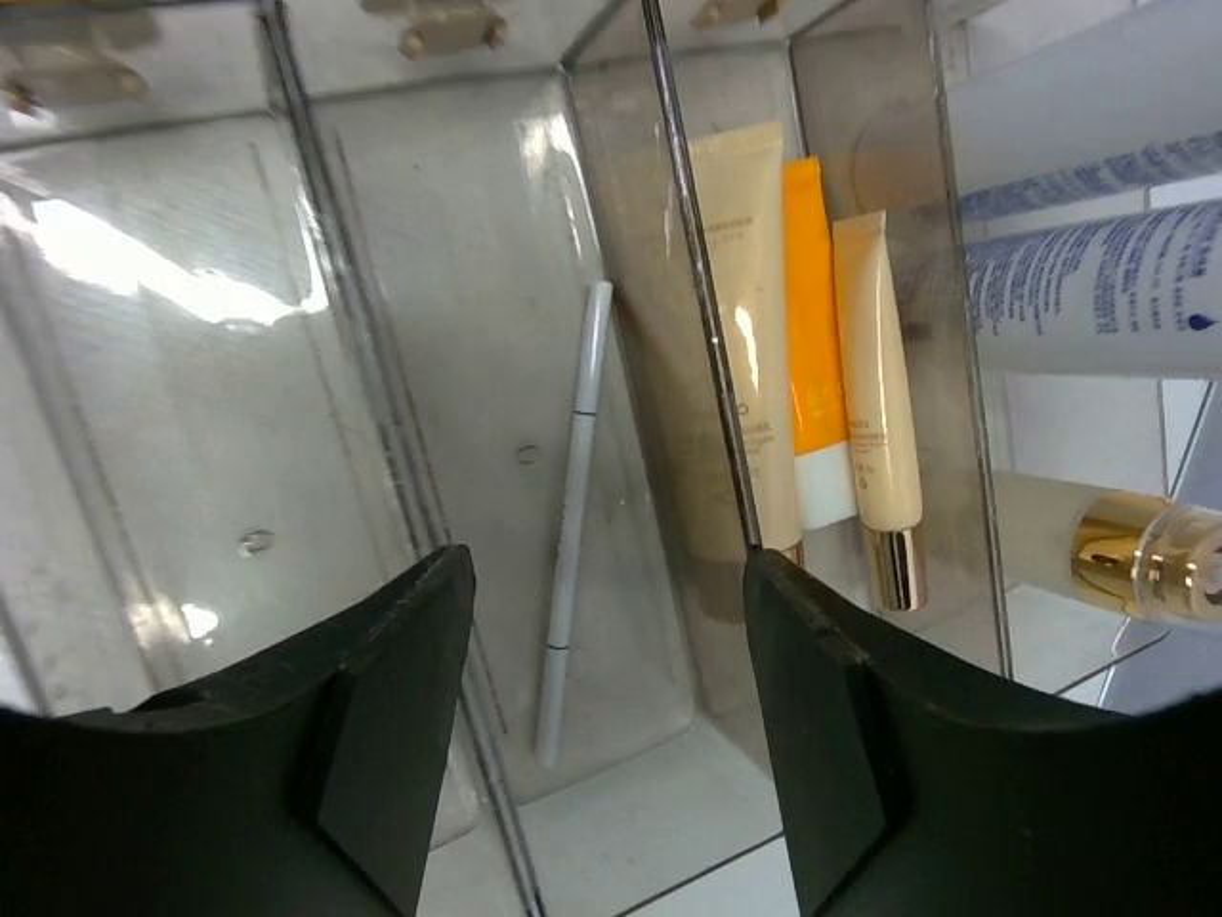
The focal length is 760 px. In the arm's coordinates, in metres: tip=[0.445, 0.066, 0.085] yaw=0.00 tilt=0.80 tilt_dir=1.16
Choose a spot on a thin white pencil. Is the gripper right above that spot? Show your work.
Thin white pencil: at (600, 295)
Going straight down, the gripper lands at: (502, 490)
Gap right in the image ≈ 0.031 m
Gap up in the image ≈ 0.058 m
Image right, in the arm's axes = (cos(yaw), sin(yaw)) = (cos(0.00), sin(0.00)) = (1.000, 0.000)
Image up, in the arm's axes = (-sin(yaw), cos(yaw)) = (0.000, 1.000)
Move = gap right · image right + gap up · image up = 0.031 · (1.000, 0.000) + 0.058 · (0.000, 1.000) = (0.031, 0.058) m
Goal = tip + move = (0.445, 0.066) + (0.031, 0.058) = (0.476, 0.124) m
Length of the move = √(0.031² + 0.058²) = 0.066 m
Lined up (within 0.02 m)? 0.066 ≥ 0.02, so no
